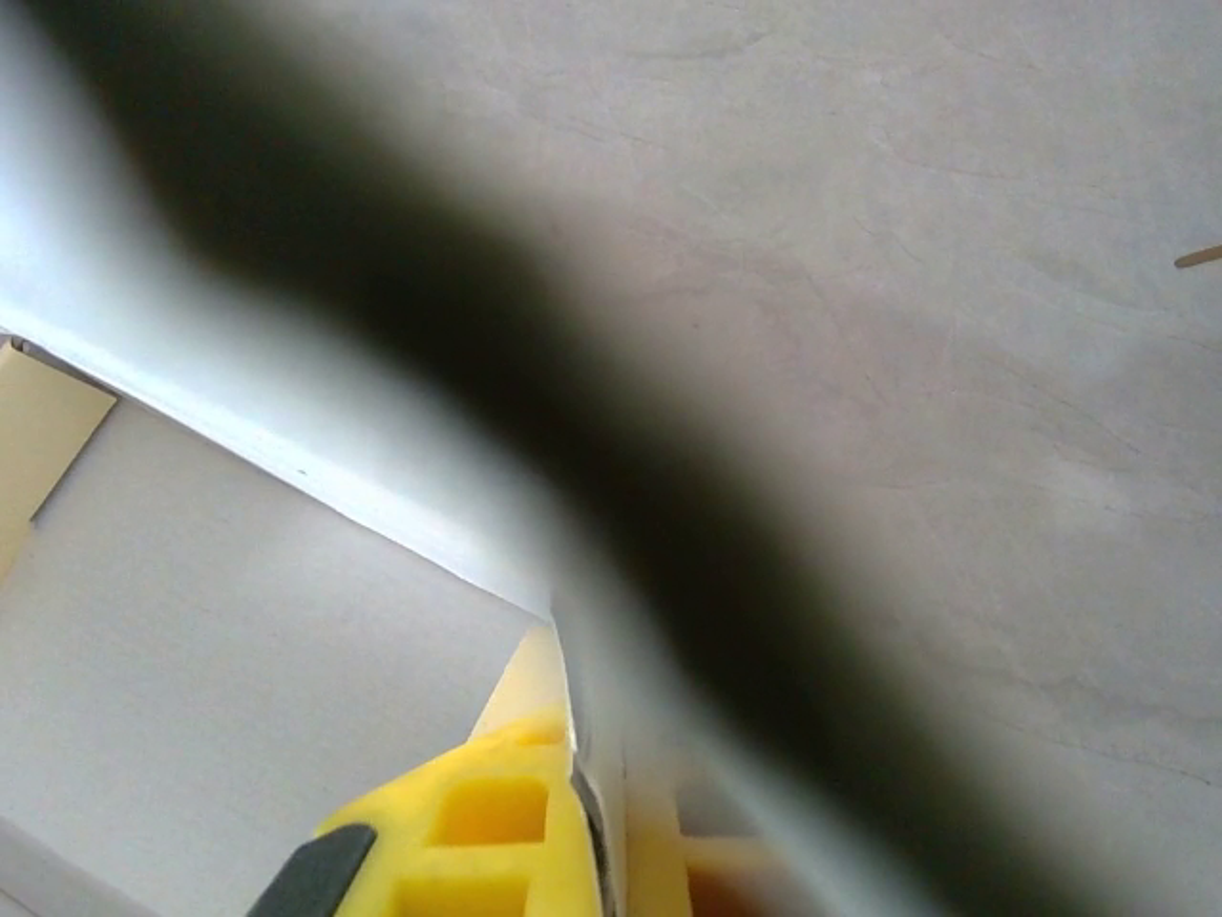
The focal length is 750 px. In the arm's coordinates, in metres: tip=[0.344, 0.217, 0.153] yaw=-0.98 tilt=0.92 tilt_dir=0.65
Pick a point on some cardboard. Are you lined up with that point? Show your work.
Cardboard: pixel (230, 631)
Going straight down, the gripper lands at: (653, 793)
Error right in the image ≈ -0.141 m
Error up in the image ≈ 0.051 m
Image right, in the arm's axes = (cos(yaw), sin(yaw)) = (cos(-0.98), sin(-0.98)) = (0.557, -0.830)
Image up, in the arm's axes = (-sin(yaw), cos(yaw)) = (0.830, 0.557)
Move = error right * image right + error up * image up = -0.141 * (0.557, -0.830) + 0.051 * (0.830, 0.557) = (-0.036, 0.145) m
New position = tip + move = (0.344, 0.217) + (-0.036, 0.145) = (0.308, 0.362) m
Length of the move = sqrt((-0.036)^2 + 0.145^2) = 0.149 m
Lined up (within 0.02 m)? 0.149 >= 0.02, so no
